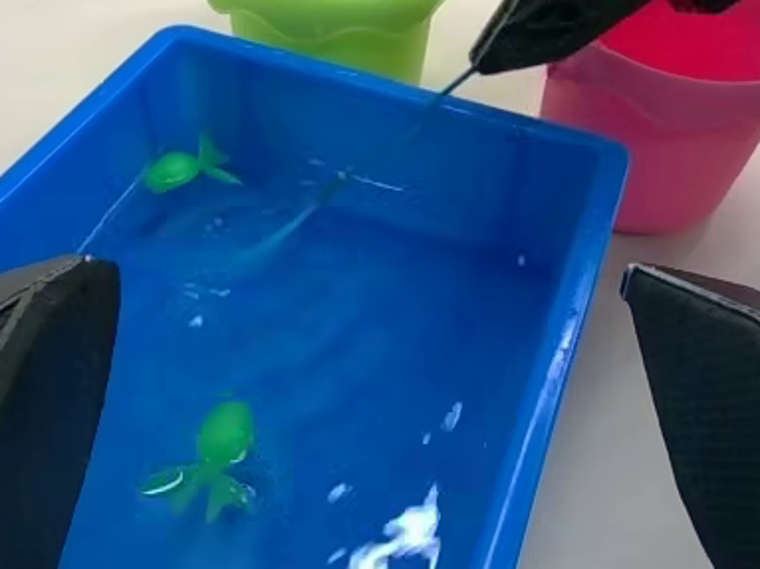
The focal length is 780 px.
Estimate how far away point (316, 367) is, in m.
0.279
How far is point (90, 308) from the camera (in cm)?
8.6
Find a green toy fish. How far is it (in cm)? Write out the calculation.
Pixel: (227, 435)
Edge pixels: (196, 450), (250, 500)
Size in the image = sqrt((250 - 196)^2 + (500 - 450)^2) = 74 px
Actual size: about 2.4 cm
Distance from the camera = focal length * actual size / size in the image = 780 * 2.4 / 74 = 25.3 cm
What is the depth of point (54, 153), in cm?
27.3
